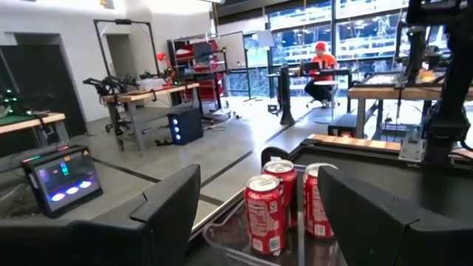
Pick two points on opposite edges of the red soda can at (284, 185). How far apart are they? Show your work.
True size ≈ 11.4 cm
Edges: (275, 160), (296, 215)
Size in pixels = sqrt((296 - 275)^2 + (215 - 160)^2) = 59 px
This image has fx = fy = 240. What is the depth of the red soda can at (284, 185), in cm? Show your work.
Depth = focal length * true size / size in pixels = 240 * 11.4 / 59 = 46.4 cm
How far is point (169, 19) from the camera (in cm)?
467.5
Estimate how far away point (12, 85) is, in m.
3.48
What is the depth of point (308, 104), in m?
4.02
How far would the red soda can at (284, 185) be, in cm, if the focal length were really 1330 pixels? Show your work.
Depth = focal length * true size / size in pixels = 1330 * 11.4 / 59 = 257.0 cm
